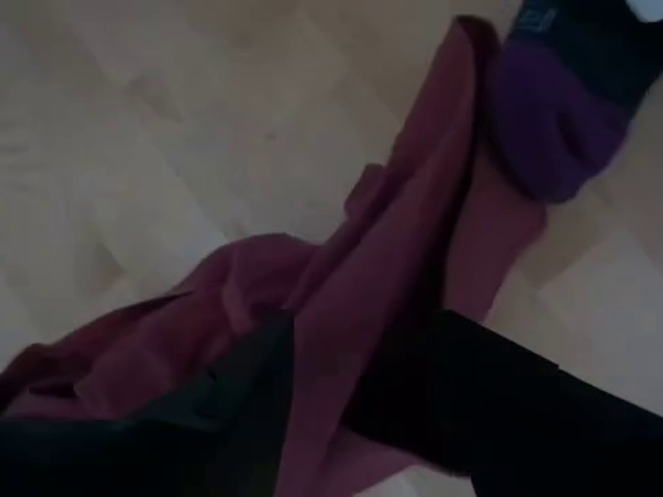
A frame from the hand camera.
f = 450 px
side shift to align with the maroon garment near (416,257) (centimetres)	right by 1.7
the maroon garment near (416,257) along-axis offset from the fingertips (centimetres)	2.2
